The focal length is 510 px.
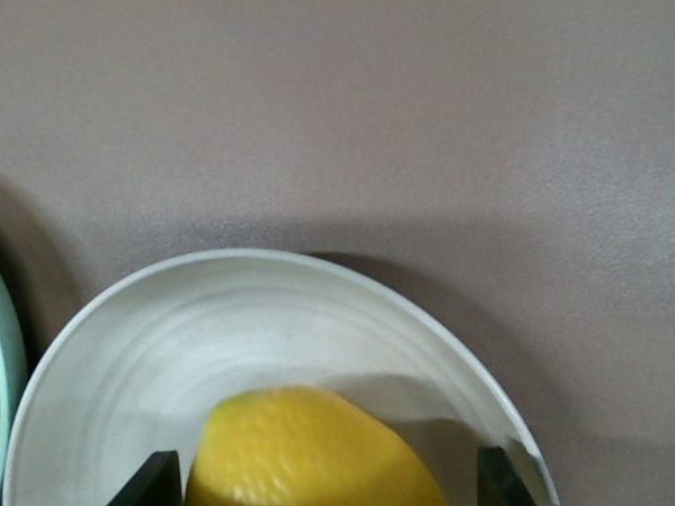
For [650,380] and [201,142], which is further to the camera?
[201,142]

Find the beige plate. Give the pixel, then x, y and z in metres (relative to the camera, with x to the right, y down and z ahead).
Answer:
[178,335], at (-0.058, 0.030, 0.185)

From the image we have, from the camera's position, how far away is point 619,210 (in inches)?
5.99

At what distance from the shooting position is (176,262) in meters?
0.166

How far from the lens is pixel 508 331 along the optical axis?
16.3 centimetres

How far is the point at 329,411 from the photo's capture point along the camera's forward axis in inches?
5.49

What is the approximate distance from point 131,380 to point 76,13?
14.7cm

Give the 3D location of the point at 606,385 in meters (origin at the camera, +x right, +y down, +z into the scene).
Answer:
(0.085, 0.042, 0.154)

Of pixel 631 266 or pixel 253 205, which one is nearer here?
pixel 631 266

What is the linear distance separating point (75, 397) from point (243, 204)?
0.097 m

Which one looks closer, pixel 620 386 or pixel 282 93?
pixel 620 386

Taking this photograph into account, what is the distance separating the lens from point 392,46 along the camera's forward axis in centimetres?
17.2

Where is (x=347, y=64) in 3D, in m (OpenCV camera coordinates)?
(0.004, -0.065, 0.176)

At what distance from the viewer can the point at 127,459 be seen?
19.8 cm

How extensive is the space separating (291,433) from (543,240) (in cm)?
9.7

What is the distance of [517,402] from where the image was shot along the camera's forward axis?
6.39 inches

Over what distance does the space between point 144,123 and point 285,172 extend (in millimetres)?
62

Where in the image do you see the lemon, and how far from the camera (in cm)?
(319, 489), 12.4 cm

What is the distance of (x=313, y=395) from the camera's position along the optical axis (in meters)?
0.145
